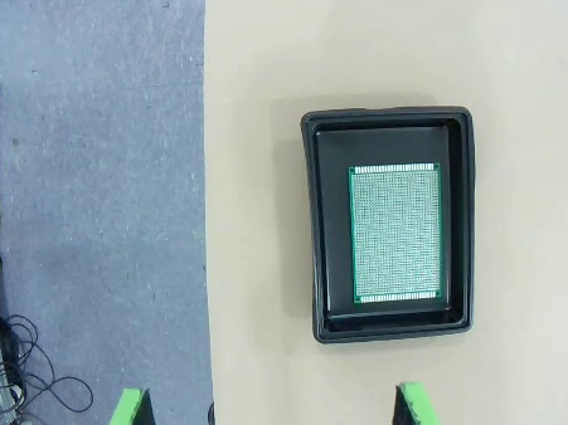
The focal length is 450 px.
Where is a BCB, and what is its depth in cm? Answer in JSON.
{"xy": [393, 237], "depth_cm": 38.3}
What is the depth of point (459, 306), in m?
0.372
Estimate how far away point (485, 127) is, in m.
0.359
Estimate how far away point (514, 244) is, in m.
0.378
